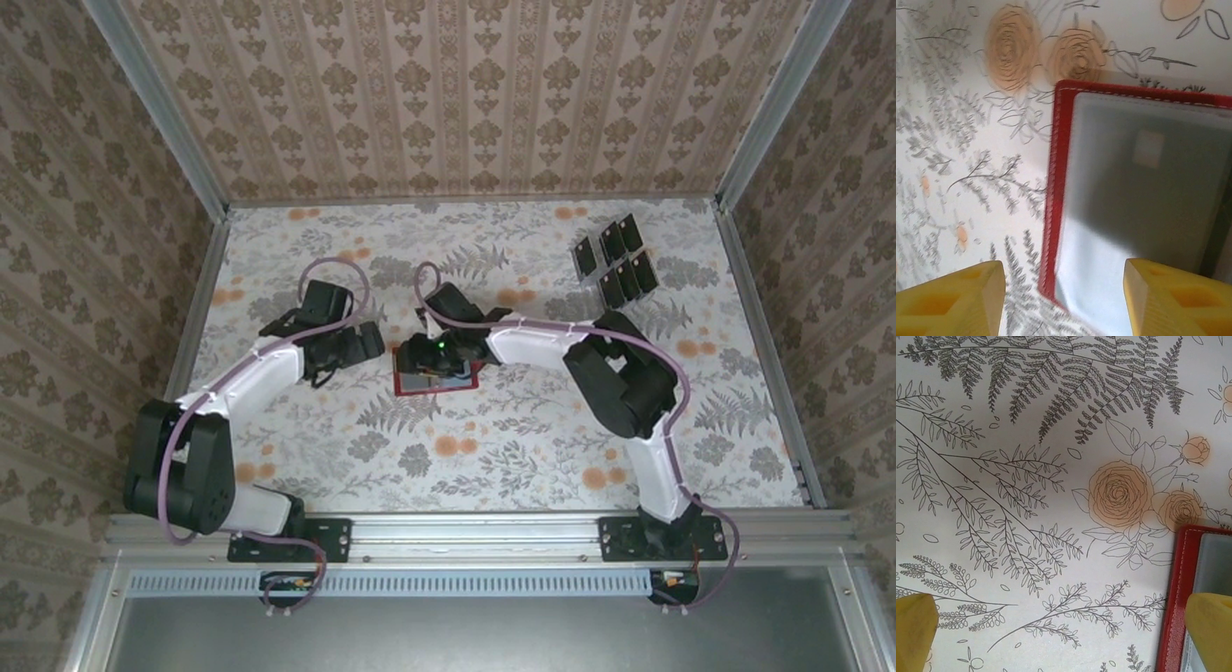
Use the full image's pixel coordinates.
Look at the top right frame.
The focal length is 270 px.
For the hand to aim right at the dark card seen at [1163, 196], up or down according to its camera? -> Up
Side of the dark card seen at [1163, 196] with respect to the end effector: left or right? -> Right
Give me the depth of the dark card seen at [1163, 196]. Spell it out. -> Three inches
